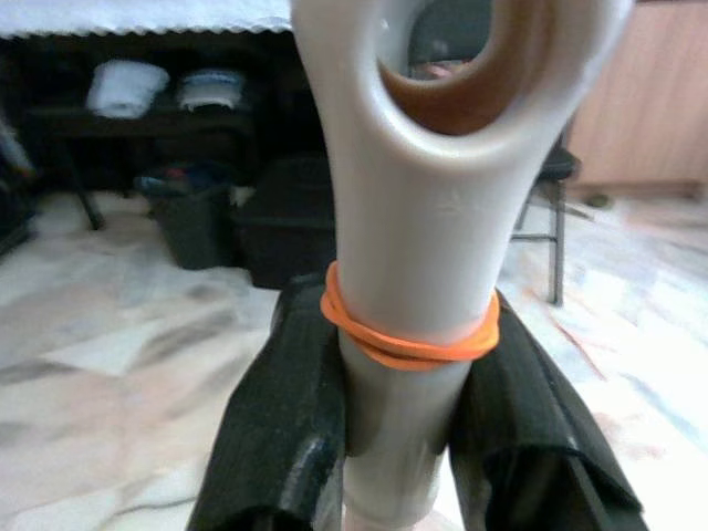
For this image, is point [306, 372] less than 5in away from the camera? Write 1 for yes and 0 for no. 1
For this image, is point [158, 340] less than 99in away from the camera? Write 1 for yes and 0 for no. 1
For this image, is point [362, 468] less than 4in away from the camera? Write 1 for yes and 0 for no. 1
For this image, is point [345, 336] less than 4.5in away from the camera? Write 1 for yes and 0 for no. 1
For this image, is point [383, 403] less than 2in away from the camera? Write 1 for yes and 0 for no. 0
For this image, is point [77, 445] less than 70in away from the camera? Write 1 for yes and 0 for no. 1
